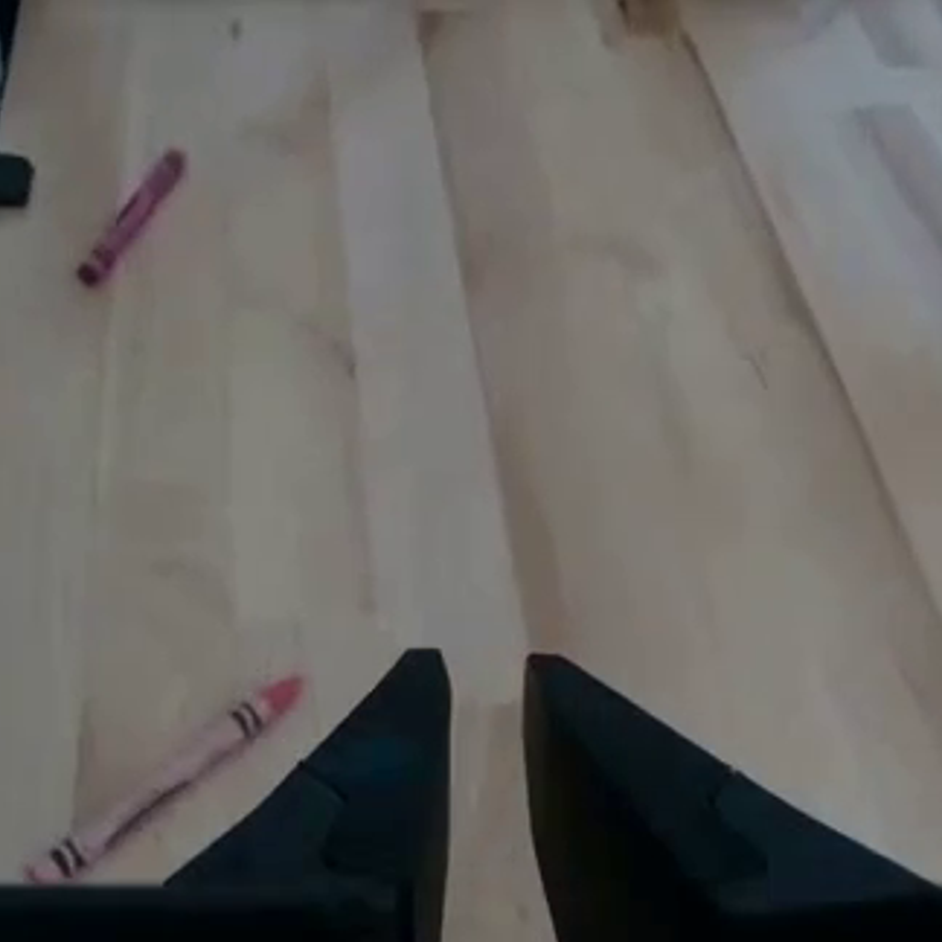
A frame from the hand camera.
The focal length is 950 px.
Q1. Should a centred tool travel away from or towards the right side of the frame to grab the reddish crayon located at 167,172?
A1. away from

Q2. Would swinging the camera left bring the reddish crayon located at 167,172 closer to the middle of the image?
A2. yes

